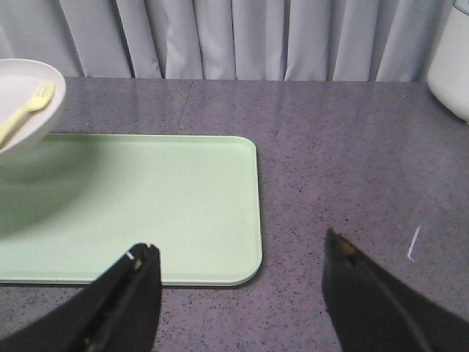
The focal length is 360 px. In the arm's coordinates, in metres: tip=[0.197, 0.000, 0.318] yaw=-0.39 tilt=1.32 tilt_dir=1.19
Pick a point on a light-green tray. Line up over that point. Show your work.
Light-green tray: pixel (83, 197)
Where the gripper would land: below the image
Error right in the image ≈ -0.199 m
Error up in the image ≈ 0.274 m
Image right, in the arm's axes = (cos(yaw), sin(yaw)) = (cos(-0.39), sin(-0.39)) = (0.925, -0.380)
Image up, in the arm's axes = (-sin(yaw), cos(yaw)) = (0.380, 0.925)
Move = error right · image right + error up · image up = -0.199 · (0.925, -0.380) + 0.274 · (0.380, 0.925) = (-0.080, 0.329) m
New position = tip + move = (0.197, 0.000) + (-0.080, 0.329) = (0.117, 0.329) m
Distance to move = √((-0.080)² + 0.329²) = 0.339 m
Lined up before moving (within 0.02 m)? 0.339 ≥ 0.02, so no
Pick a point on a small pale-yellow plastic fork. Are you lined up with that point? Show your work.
Small pale-yellow plastic fork: pixel (38, 102)
Where the gripper would land: below the image
Error right in the image ≈ -0.243 m
Error up in the image ≈ 0.328 m
Image right, in the arm's axes = (cos(yaw), sin(yaw)) = (cos(-0.39), sin(-0.39)) = (0.925, -0.380)
Image up, in the arm's axes = (-sin(yaw), cos(yaw)) = (0.380, 0.925)
Move = error right · image right + error up · image up = -0.243 · (0.925, -0.380) + 0.328 · (0.380, 0.925) = (-0.100, 0.396) m
New position = tip + move = (0.197, 0.000) + (-0.100, 0.396) = (0.097, 0.396) m
Distance to move = √((-0.100)² + 0.396²) = 0.408 m
Lined up (within 0.02 m)? 0.408 ≥ 0.02, so no
